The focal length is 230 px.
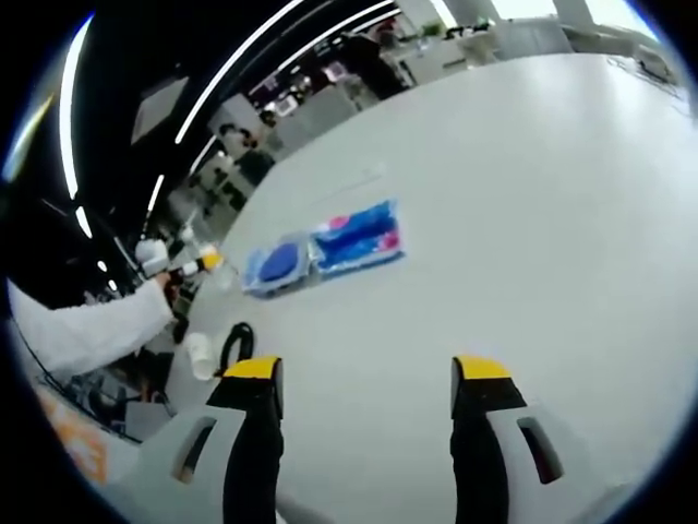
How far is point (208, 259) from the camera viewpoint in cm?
41.5

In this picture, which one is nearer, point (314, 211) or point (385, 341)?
point (385, 341)

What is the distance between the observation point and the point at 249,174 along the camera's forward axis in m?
3.408

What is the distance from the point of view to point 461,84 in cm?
51.0

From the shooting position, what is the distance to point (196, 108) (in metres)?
2.882

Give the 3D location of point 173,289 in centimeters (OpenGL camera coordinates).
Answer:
(-38.4, -7.1, -35.7)

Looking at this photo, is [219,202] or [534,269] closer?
[534,269]

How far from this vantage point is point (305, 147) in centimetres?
95.5

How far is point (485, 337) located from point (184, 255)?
8.396 feet

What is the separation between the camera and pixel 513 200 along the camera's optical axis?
0.218 m

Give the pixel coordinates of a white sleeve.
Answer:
(93,329)

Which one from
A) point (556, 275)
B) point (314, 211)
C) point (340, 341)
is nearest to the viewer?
point (556, 275)

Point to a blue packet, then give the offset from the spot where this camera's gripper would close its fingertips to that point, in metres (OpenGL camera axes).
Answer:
(356, 239), offset (-0.017, 0.077, -0.180)

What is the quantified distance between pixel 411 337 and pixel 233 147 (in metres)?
4.037

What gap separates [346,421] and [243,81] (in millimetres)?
4799

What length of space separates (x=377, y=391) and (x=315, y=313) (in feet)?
0.447

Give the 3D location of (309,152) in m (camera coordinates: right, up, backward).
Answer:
(-0.205, 0.415, -0.847)

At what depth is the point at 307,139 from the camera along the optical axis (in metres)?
1.052

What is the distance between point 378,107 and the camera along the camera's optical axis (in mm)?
743
